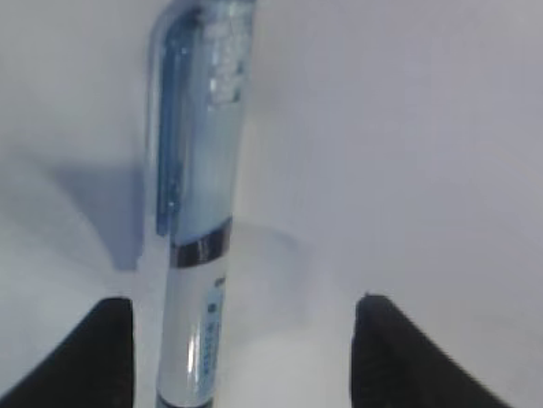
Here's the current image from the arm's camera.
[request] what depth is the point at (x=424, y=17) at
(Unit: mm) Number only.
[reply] 122
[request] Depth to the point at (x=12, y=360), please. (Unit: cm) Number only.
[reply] 13.9
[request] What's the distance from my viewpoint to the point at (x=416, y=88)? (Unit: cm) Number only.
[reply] 12.7
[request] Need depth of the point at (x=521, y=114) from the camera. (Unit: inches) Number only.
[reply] 5.1
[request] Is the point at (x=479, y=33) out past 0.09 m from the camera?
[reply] Yes
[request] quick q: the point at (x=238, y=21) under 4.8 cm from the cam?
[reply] No
